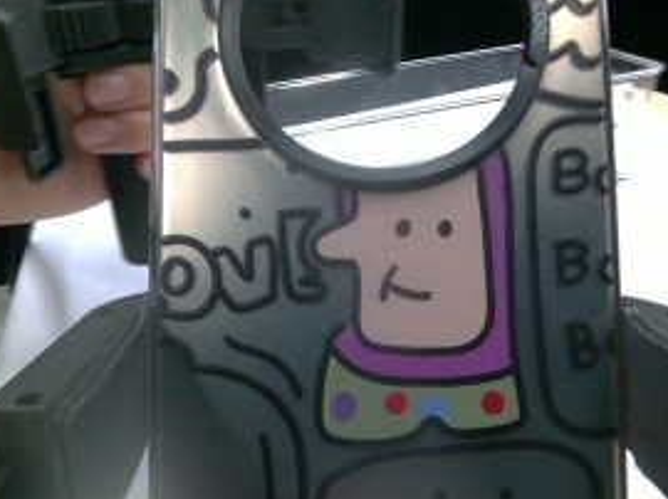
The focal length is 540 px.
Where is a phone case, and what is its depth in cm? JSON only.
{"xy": [387, 450], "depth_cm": 7.8}
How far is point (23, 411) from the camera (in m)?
0.063
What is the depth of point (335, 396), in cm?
7.9
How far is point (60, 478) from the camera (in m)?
0.065
